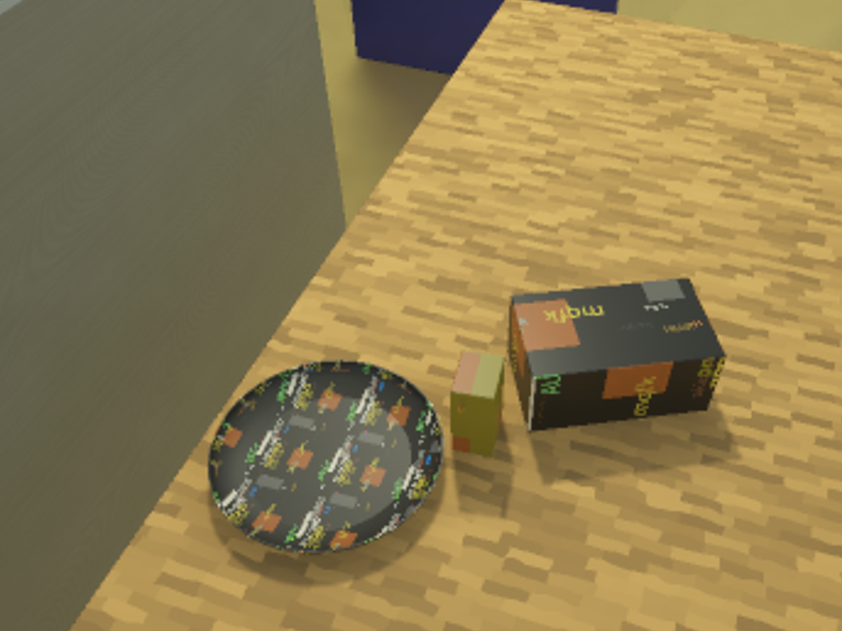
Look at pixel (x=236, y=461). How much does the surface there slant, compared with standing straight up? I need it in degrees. 69 deg.
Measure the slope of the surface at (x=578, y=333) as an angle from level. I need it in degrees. 0 deg.
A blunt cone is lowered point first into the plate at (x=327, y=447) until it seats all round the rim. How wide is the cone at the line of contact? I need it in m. 0.171m.
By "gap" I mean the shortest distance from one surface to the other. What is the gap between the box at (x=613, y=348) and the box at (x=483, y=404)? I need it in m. 0.017m.
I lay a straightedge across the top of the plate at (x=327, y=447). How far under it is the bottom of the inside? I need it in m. 0.016m.
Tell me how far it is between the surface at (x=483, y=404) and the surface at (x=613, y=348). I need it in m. 0.111m.
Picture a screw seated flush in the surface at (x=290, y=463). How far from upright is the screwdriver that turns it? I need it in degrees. 0 deg.
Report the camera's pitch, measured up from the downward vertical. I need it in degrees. 45 deg.
